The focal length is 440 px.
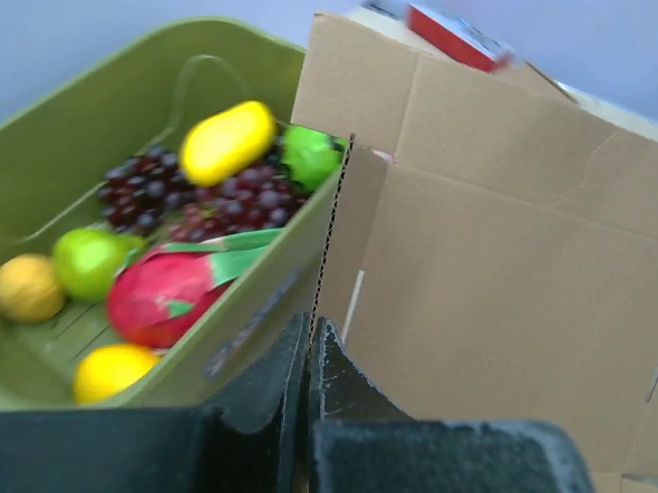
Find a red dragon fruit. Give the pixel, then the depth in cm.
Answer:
(163, 295), 34.9 cm

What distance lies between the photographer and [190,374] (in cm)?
31.3

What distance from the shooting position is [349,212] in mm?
229

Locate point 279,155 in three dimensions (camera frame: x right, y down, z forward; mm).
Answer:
(-53, -97, 469)

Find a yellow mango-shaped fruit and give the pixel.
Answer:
(228, 142)

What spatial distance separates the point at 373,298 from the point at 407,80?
0.378 feet

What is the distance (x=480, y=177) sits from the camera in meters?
0.24

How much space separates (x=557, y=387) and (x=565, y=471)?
290 millimetres

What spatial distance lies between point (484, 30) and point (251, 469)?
2.744ft

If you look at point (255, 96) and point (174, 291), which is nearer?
point (174, 291)

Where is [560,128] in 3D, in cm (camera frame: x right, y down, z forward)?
(12.9, -6.5, 23.9)

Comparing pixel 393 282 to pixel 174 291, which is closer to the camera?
pixel 393 282

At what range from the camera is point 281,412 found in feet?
0.24

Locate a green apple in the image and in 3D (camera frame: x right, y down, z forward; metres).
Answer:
(88, 261), at (-0.217, 0.014, 0.394)

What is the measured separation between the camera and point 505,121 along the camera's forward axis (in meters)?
0.23

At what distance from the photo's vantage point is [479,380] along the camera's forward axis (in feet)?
0.87

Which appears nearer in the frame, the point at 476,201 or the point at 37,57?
the point at 476,201

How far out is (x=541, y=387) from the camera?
27.5cm

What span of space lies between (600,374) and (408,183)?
18.9 cm

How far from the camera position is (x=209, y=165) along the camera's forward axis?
43.3 cm
